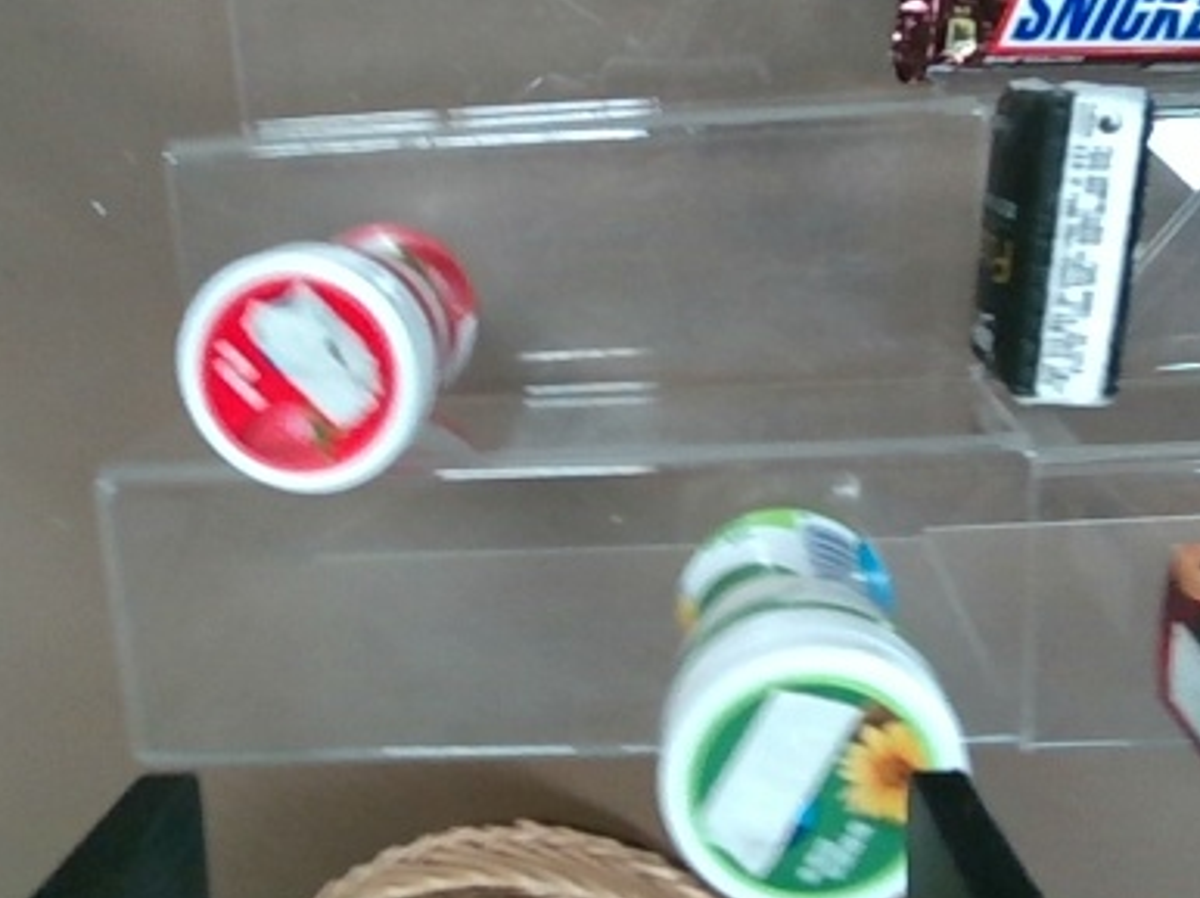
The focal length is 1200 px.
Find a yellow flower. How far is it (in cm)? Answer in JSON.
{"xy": [881, 765], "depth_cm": 21.2}
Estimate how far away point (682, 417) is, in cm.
41.3
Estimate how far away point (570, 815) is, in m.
0.474
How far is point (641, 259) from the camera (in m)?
0.427
